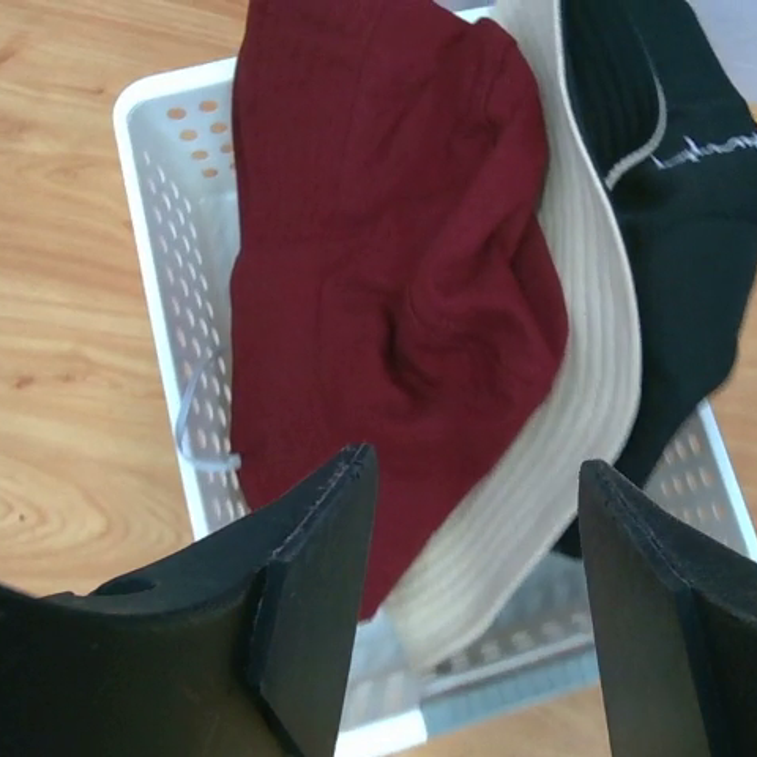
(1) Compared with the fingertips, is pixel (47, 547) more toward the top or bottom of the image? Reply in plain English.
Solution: Pixel (47, 547) is nearer the bottom of the image than the fingertips.
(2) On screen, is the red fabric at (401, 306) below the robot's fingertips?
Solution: No.
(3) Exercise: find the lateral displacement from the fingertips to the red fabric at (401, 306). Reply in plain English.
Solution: The side offset from the fingertips to the red fabric works out to 0.032 meters to the left.
